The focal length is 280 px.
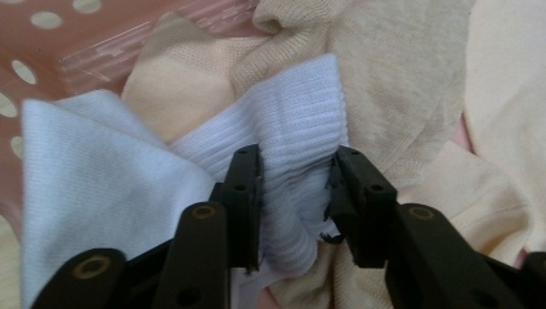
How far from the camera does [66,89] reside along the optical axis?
0.11m

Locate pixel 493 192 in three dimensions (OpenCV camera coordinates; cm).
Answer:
(9.9, 1.7, 12.4)

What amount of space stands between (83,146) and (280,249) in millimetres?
66

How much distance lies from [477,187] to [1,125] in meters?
0.18

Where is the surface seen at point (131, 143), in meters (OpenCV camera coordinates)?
(-0.043, -0.003, 0.085)

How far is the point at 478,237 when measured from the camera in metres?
0.12

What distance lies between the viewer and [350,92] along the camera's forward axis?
103 millimetres

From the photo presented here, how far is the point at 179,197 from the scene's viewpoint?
0.274 ft

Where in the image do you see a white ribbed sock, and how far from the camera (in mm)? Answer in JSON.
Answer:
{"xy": [296, 129], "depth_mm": 86}

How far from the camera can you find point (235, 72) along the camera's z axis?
115 mm

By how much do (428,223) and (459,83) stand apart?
8.5 cm

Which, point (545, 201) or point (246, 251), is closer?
point (246, 251)

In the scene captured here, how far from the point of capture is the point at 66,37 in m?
0.11

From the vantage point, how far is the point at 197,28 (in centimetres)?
11.6

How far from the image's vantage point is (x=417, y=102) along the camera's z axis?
0.10 metres

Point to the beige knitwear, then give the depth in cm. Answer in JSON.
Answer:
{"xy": [398, 77], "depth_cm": 10.3}

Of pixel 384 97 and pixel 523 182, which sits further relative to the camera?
pixel 523 182

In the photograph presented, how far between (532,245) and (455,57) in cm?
9.6
